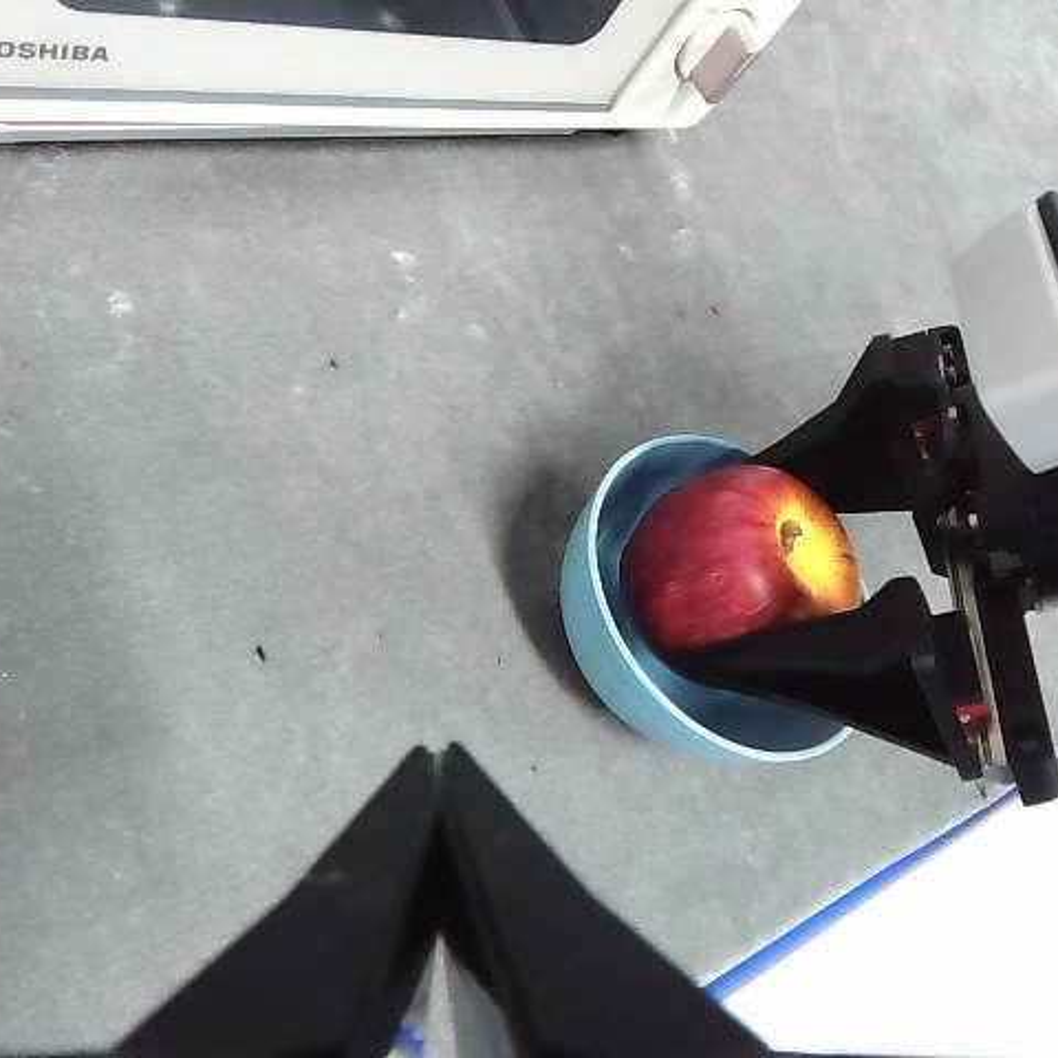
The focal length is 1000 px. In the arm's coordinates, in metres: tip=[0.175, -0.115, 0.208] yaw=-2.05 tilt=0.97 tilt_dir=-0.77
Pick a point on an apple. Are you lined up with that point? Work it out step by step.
Apple: at (732, 552)
Going straight down, the gripper lands at: (175, 986)
Error right in the image ≈ 0.152 m
Error up in the image ≈ 0.128 m
Image right, in the arm's axes = (cos(yaw), sin(yaw)) = (cos(-2.05), sin(-2.05)) = (-0.461, -0.887)
Image up, in the arm's axes = (-sin(yaw), cos(yaw)) = (0.887, -0.461)
Move = error right * image right + error up * image up = 0.152 * (-0.461, -0.887) + 0.128 * (0.887, -0.461) = (0.043, -0.194) m
Target = tip + move = (0.175, -0.115) + (0.043, -0.194) = (0.218, -0.309) m
Distance to move = sqrt(0.043^2 + (-0.194)^2) = 0.199 m
Lined up (within 0.02 m)? 0.199 >= 0.02, so no
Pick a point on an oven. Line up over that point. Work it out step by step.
Oven: at (314, 58)
Going straight down, the gripper lands at: (175, 986)
Error right in the image ≈ -0.003 m
Error up in the image ≈ 0.306 m
Image right, in the arm's axes = (cos(yaw), sin(yaw)) = (cos(-2.05), sin(-2.05)) = (-0.461, -0.887)
Image up, in the arm's axes = (-sin(yaw), cos(yaw)) = (0.887, -0.461)
Move = error right * image right + error up * image up = -0.003 * (-0.461, -0.887) + 0.306 * (0.887, -0.461) = (0.273, -0.138) m
Target = tip + move = (0.175, -0.115) + (0.273, -0.138) = (0.448, -0.253) m
Distance to move = sqrt(0.273^2 + (-0.138)^2) = 0.306 m
Lined up before the move (within 0.02 m)? 0.306 >= 0.02, so no
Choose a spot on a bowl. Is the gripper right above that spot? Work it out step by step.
Bowl: at (602, 640)
Going straight down, the gripper lands at: (175, 986)
Error right in the image ≈ 0.120 m
Error up in the image ≈ 0.107 m
Image right, in the arm's axes = (cos(yaw), sin(yaw)) = (cos(-2.05), sin(-2.05)) = (-0.461, -0.887)
Image up, in the arm's axes = (-sin(yaw), cos(yaw)) = (0.887, -0.461)
Move = error right * image right + error up * image up = 0.120 * (-0.461, -0.887) + 0.107 * (0.887, -0.461) = (0.040, -0.156) m
Target = tip + move = (0.175, -0.115) + (0.040, -0.156) = (0.215, -0.271) m
Distance to move = sqrt(0.040^2 + (-0.156)^2) = 0.161 m
Lined up (within 0.02 m)? 0.161 >= 0.02, so no
